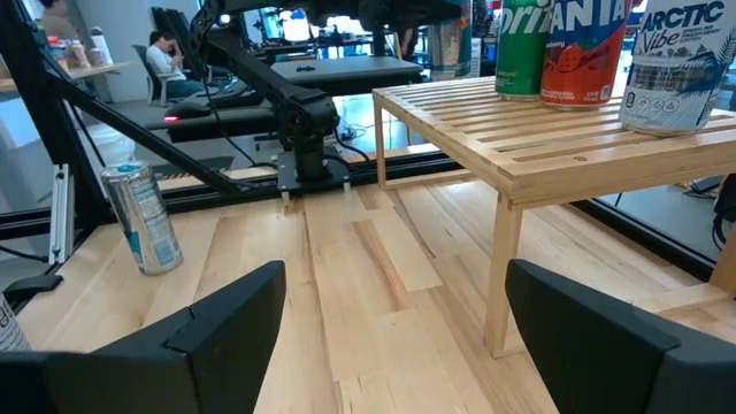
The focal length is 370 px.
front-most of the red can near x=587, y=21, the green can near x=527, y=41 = The red can
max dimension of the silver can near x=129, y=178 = 13.7cm
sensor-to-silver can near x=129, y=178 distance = 40.8cm
